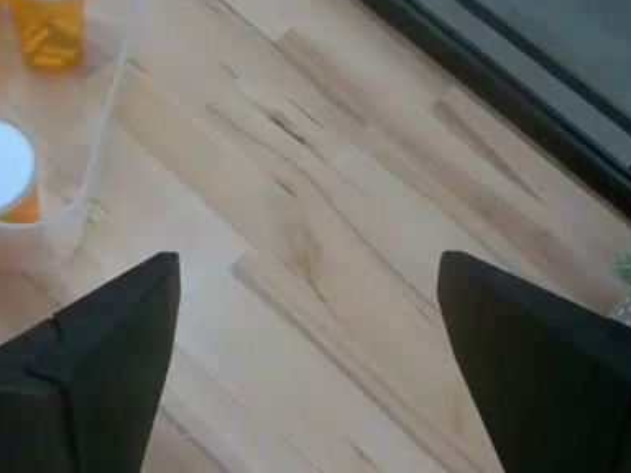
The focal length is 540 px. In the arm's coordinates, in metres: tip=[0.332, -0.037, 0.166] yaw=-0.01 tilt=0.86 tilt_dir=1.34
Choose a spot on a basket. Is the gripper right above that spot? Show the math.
Basket: at (109, 22)
Going straight down, the gripper lands at: (190, 378)
Gap right in the picture ≈ -0.069 m
Gap up in the picture ≈ 0.226 m
Picture right, in the arm's axes = (cos(yaw), sin(yaw)) = (cos(-0.01), sin(-0.01)) = (1.000, -0.010)
Picture up, in the arm's axes = (-sin(yaw), cos(yaw)) = (0.010, 1.000)
Move = gap right · picture right + gap up · picture up = -0.069 · (1.000, -0.010) + 0.226 · (0.010, 1.000) = (-0.067, 0.227) m
Goal = tip + move = (0.332, -0.037) + (-0.067, 0.227) = (0.265, 0.190) m
Distance to move = √((-0.067)² + 0.227²) = 0.237 m
Lined up (within 0.02 m)? 0.237 ≥ 0.02, so no
